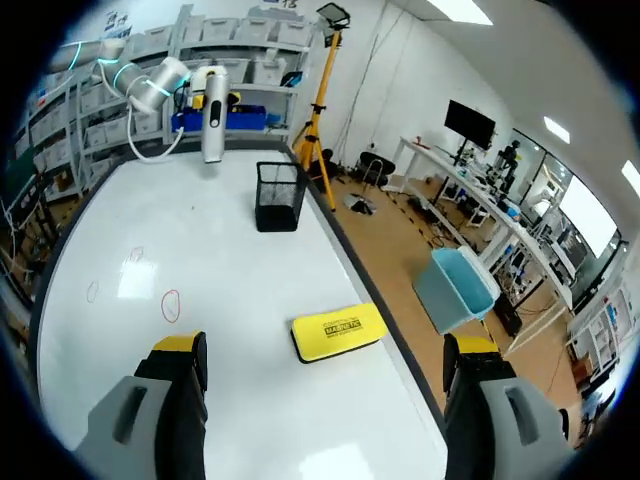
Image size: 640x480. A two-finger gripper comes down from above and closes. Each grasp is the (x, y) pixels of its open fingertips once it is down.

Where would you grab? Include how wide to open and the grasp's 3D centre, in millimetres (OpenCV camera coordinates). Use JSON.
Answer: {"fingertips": [[327, 311], [349, 362]], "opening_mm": 71, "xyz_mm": [15, 109, 236]}

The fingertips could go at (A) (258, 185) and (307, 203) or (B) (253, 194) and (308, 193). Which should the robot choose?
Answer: B

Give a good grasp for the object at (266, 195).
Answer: [[253, 185], [307, 190]]

